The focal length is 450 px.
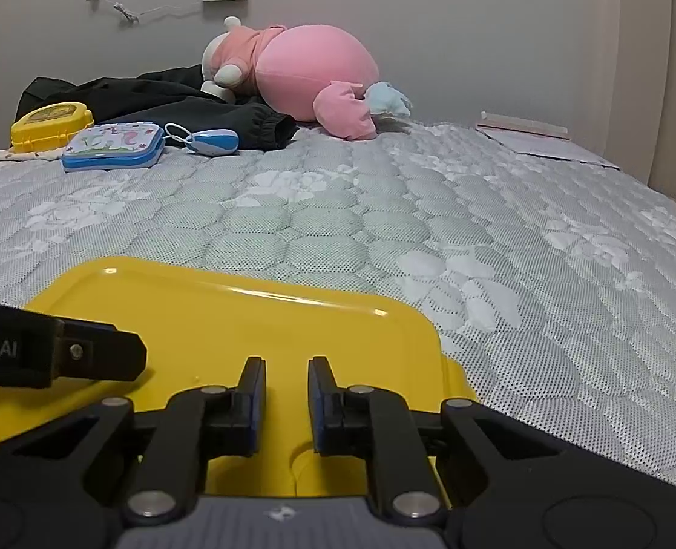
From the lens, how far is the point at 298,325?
178mm

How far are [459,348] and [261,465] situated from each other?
0.202m

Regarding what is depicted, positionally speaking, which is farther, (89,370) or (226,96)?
(226,96)

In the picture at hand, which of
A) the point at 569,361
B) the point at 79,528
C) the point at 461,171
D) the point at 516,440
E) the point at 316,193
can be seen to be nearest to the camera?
the point at 79,528

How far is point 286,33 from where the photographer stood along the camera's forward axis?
88.5 cm

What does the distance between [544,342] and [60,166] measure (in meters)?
0.693

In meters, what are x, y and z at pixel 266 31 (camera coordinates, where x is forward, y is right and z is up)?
(0.912, -0.151, 0.555)

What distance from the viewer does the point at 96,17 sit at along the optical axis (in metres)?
1.018

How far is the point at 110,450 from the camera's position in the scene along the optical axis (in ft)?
0.221

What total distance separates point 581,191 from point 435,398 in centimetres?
69.1

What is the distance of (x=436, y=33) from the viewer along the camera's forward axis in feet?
3.520

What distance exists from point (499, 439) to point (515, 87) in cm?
128.5

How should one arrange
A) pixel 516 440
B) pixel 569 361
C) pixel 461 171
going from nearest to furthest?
pixel 516 440 < pixel 569 361 < pixel 461 171

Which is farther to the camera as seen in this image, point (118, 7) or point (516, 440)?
point (118, 7)

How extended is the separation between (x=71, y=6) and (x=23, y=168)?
2.653 feet

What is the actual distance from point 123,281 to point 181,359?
0.206 ft

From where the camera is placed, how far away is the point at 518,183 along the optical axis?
0.677 meters

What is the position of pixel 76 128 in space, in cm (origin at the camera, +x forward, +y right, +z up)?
(66.2, -45.3, 25.8)

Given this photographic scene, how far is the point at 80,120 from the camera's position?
662 mm

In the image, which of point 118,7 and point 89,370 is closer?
point 89,370

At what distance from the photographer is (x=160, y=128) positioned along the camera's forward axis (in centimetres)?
63.7

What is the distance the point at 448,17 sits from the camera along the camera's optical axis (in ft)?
3.441

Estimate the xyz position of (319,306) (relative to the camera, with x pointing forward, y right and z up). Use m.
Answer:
(0.192, -0.008, -0.014)
